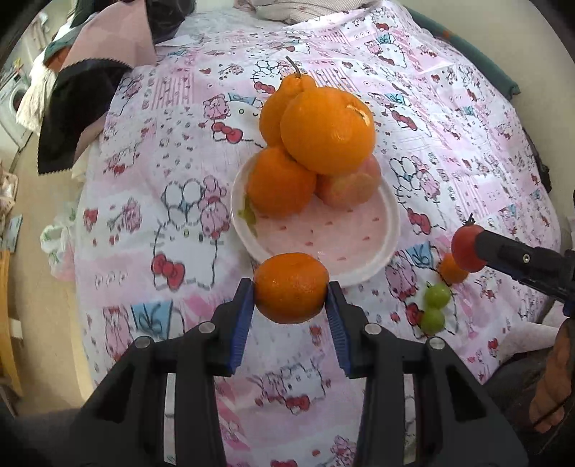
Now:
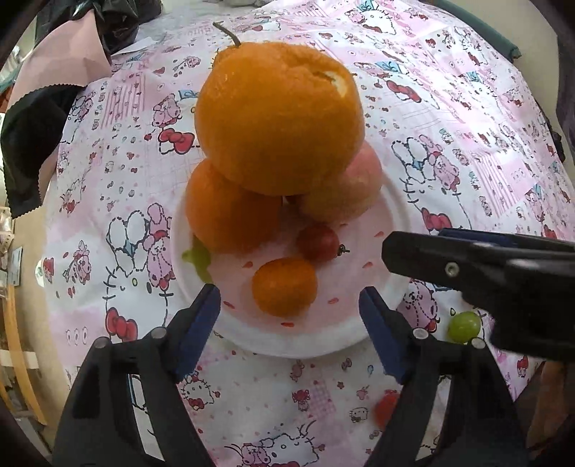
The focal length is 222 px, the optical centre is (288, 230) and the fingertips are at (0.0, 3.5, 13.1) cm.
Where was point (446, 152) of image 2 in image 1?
[431, 171]
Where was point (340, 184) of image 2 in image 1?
[351, 182]
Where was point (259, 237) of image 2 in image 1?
[293, 209]
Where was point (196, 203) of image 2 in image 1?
[265, 175]
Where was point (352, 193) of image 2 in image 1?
[359, 189]
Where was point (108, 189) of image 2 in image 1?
[164, 159]
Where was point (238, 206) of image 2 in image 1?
[293, 180]
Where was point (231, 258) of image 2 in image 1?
[270, 221]
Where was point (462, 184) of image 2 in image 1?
[441, 195]
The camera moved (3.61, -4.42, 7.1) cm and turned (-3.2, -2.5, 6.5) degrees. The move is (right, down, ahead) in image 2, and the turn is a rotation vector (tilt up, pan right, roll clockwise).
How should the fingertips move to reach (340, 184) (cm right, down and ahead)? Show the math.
Same point in image 1: (351, 182)
Lens distortion: too large to triangulate
Estimated depth ≈ 13.4 cm
Right of the camera = (x − centre x) × depth / focal length = (340 − 288) × 13.4 / 222 = 3.1 cm
Down from the camera = (y − centre y) × depth / focal length = (184 − 230) × 13.4 / 222 = -2.8 cm
From the fingertips = (right, down, depth) − fingertips = (3.1, -2.8, 13.4) − (0.0, 3.5, 13.1) = (3.1, -6.3, 0.3) cm
Would the fingertips close on that exact spot? no
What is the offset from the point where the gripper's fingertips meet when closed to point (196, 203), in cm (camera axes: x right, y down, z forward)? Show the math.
Same point in image 1: (265, 175)
Lens distortion: too large to triangulate
Estimated depth ≈ 12.6 cm
Right of the camera ≈ -5.6 cm
Down from the camera ≈ -1.6 cm
From the fingertips = (right, down, depth) − fingertips = (-5.6, -1.6, 12.6) − (0.0, 3.5, 13.1) = (-5.6, -5.1, -0.5) cm
Would the fingertips close on that exact spot? no
